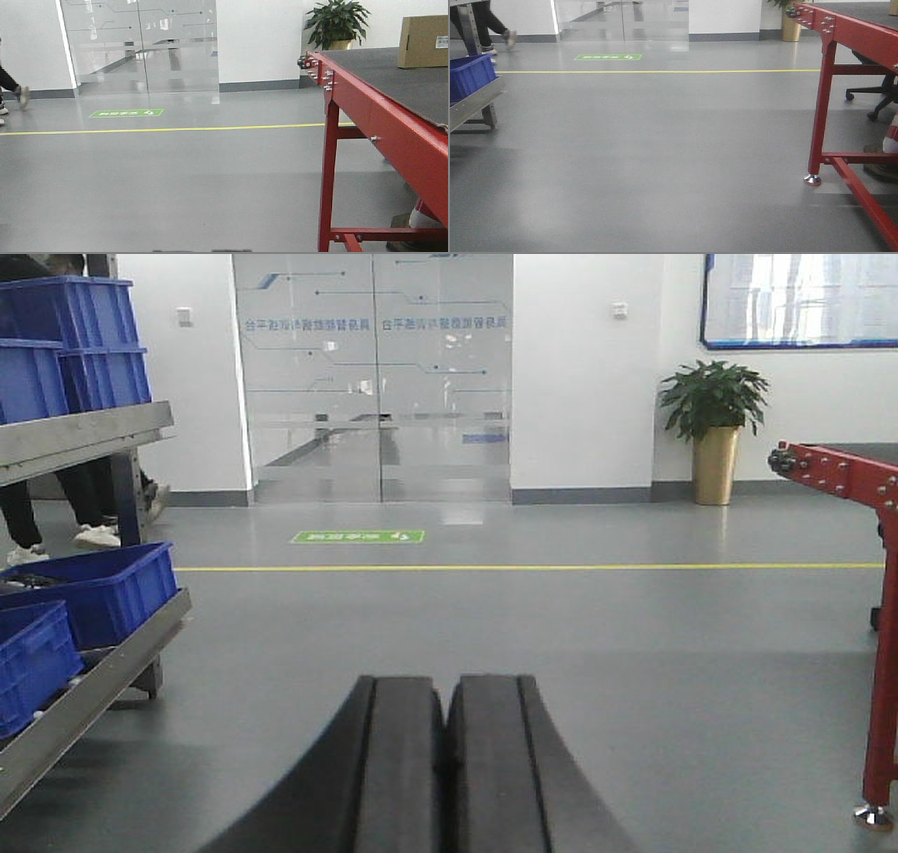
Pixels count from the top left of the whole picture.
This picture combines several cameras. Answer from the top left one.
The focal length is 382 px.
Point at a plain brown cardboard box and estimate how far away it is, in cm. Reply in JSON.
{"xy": [424, 40], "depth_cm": 124.2}
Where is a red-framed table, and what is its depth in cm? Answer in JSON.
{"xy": [386, 116], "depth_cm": 83.4}
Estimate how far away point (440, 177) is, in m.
0.603
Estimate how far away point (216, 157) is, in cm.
275.0
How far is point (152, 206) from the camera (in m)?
2.129
